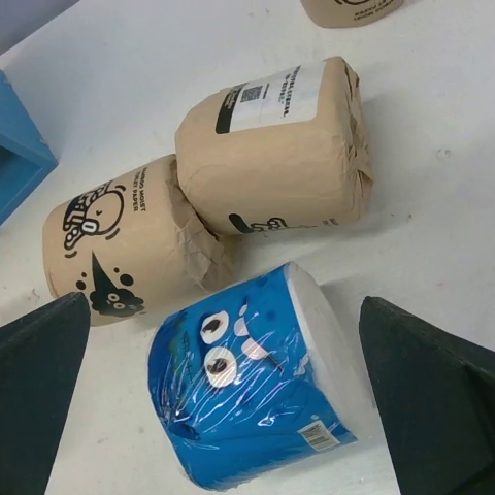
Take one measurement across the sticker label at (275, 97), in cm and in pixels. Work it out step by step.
Actual span ~ 6.6 cm
Opposite edges: (221, 108), (318, 90)
Apparent span = sqrt((318 - 221)**2 + (108 - 90)**2) = 99 px
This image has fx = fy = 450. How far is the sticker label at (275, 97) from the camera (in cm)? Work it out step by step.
Depth = focal length * actual span / apparent span = 450 * 6.6 / 99 = 30.0 cm
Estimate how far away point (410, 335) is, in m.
0.108
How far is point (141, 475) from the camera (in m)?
0.361
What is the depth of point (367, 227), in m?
0.336
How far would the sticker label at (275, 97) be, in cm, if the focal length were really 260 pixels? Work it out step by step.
Depth = focal length * actual span / apparent span = 260 * 6.6 / 99 = 17.3 cm
